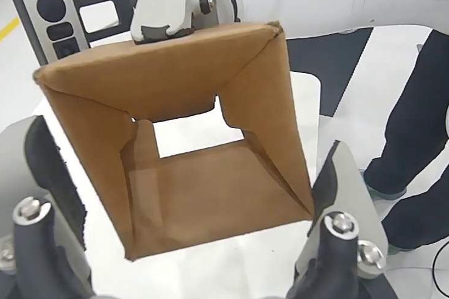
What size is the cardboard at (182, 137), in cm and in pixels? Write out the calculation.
Real span: about 7.8 cm
Edge pixels: (80, 161), (294, 112)
Span in the image = sqrt((294 - 80)^2 + (161 - 112)^2) = 220 px
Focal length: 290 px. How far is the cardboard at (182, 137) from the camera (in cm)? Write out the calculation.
Depth = focal length * real span / span in the image = 290 * 7.8 / 220 = 10.3 cm
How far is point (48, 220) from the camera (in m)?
0.08
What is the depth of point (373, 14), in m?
0.28
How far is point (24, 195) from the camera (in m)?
0.08
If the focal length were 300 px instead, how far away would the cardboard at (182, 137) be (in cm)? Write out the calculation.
Depth = focal length * real span / span in the image = 300 * 7.8 / 220 = 10.6 cm
